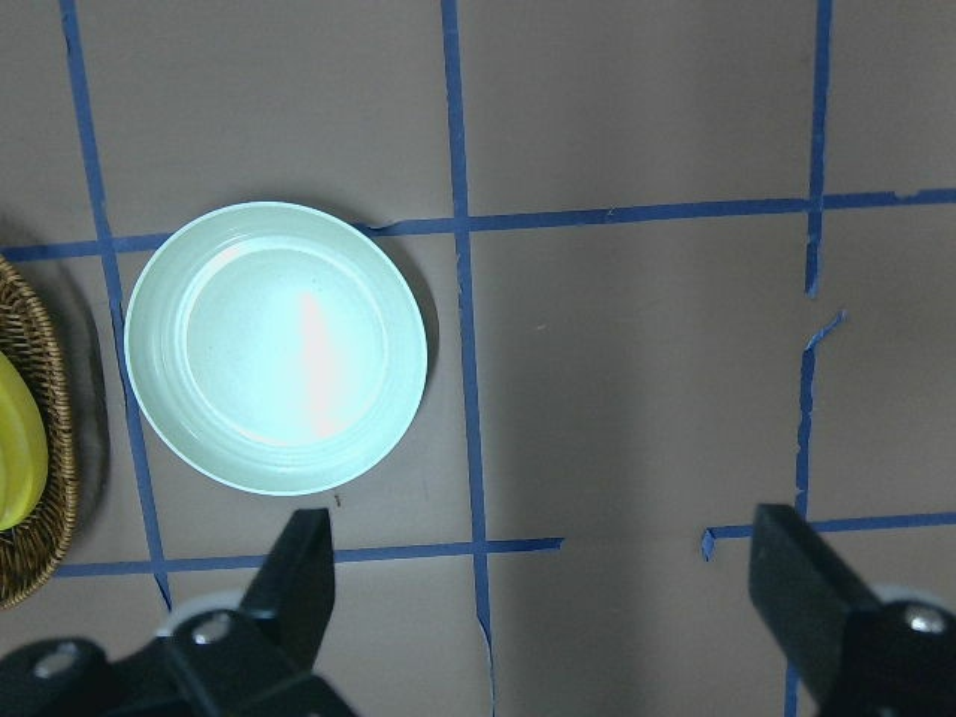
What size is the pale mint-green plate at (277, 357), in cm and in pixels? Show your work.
True size ≈ 19.9 cm
Opposite edges: (168, 241), (383, 456)
Size in the image = √((383 - 168)² + (456 - 241)²) = 304 px
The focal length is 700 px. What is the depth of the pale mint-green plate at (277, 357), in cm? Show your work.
Depth = focal length · true size / size in the image = 700 · 19.9 / 304 = 45.8 cm
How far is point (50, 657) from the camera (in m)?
0.09
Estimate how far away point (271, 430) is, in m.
0.49
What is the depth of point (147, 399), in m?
0.47
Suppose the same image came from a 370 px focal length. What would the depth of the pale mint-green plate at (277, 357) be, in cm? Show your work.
Depth = focal length · true size / size in the image = 370 · 19.9 / 304 = 24.2 cm
